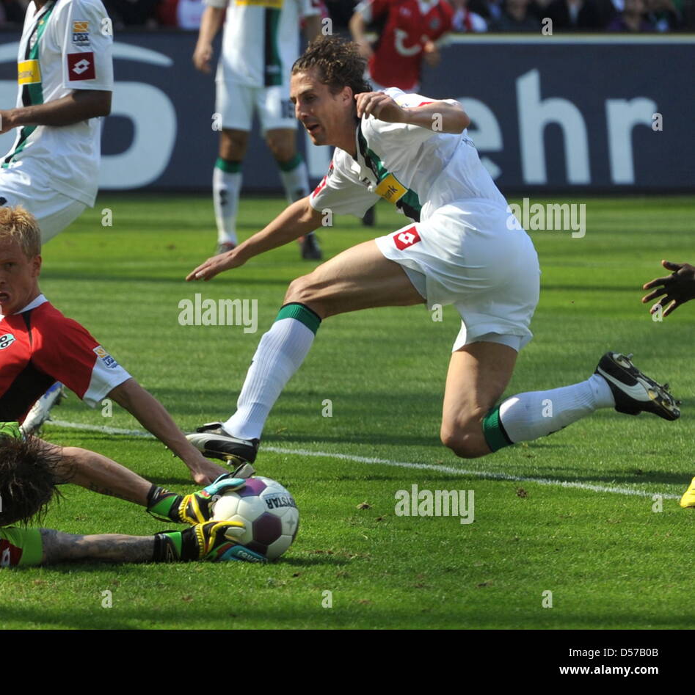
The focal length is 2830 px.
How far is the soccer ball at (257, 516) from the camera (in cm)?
859.4
